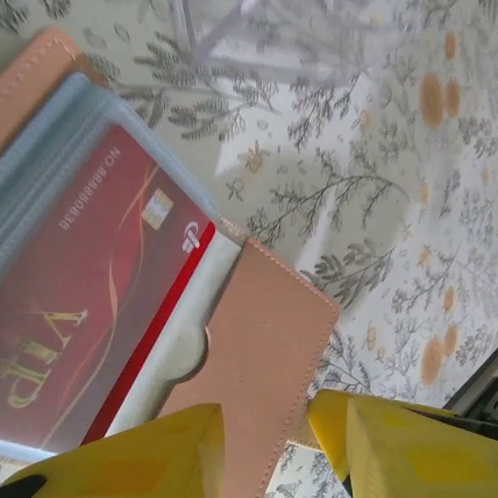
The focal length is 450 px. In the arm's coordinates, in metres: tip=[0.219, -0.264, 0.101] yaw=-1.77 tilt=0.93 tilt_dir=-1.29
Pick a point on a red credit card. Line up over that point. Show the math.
Red credit card: at (38, 372)
Going straight down, the gripper lands at: (119, 363)
Offset right in the picture: about -0.025 m
Offset up in the picture: about 0.005 m
Picture right, in the arm's axes = (cos(yaw), sin(yaw)) = (cos(-1.77), sin(-1.77)) = (-0.198, -0.980)
Picture up, in the arm's axes = (-sin(yaw), cos(yaw)) = (0.980, -0.198)
Move = offset right * picture right + offset up * picture up = -0.025 * (-0.198, -0.980) + 0.005 * (0.980, -0.198) = (0.010, 0.024) m
Goal = tip + move = (0.219, -0.264) + (0.010, 0.024) = (0.229, -0.240) m
Distance to move = sqrt(0.010^2 + 0.024^2) = 0.026 m
Lined up before the move (within 0.02 m)? 0.026 >= 0.02, so no
